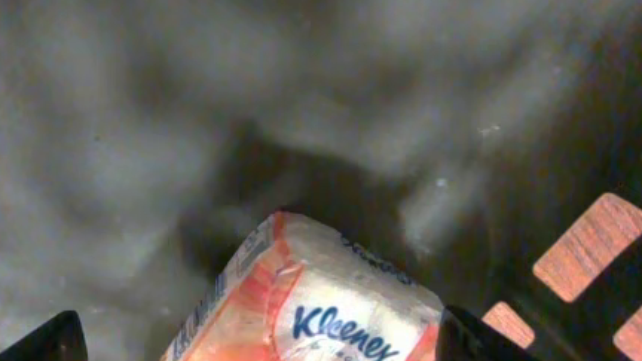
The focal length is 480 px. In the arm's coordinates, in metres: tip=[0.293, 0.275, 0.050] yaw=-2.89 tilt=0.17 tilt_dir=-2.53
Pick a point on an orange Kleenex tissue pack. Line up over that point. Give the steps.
Orange Kleenex tissue pack: pixel (338, 320)
Going straight down, the gripper lands at: (248, 284)
Error right in the picture ≈ 0.021 m
Error up in the picture ≈ -0.010 m
Picture right, in the arm's axes = (cos(yaw), sin(yaw)) = (cos(-2.89), sin(-2.89)) = (-0.969, -0.249)
Picture up, in the arm's axes = (-sin(yaw), cos(yaw)) = (0.249, -0.969)
Move = error right × picture right + error up × picture up = 0.021 × (-0.969, -0.249) + (-0.010) × (0.249, -0.969) = (-0.023, 0.004) m
New position = tip + move = (0.293, 0.275) + (-0.023, 0.004) = (0.270, 0.279) m
Distance to move = √((-0.023)² + 0.004²) = 0.023 m
Lined up before the move (within 0.02 m)? 0.023 ≥ 0.02, so no
